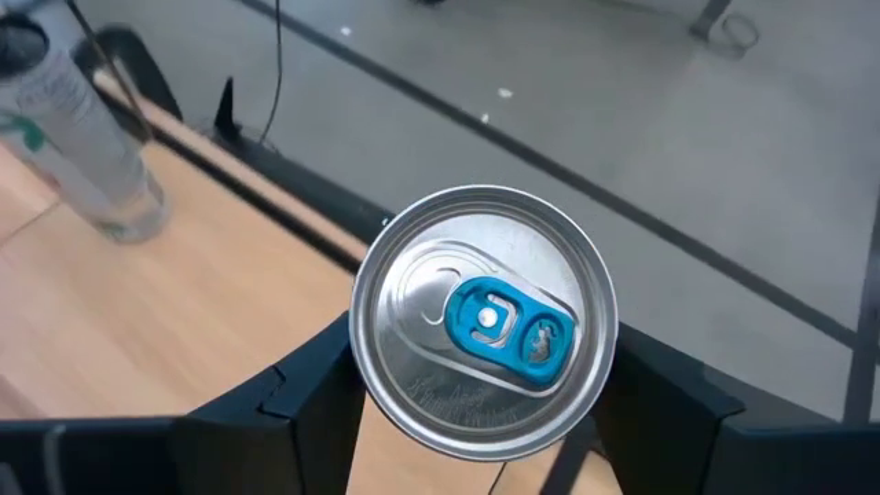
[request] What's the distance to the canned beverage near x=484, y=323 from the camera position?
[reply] Close to 8.7 cm.
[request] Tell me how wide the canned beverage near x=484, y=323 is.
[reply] It measures about 5.2 cm.
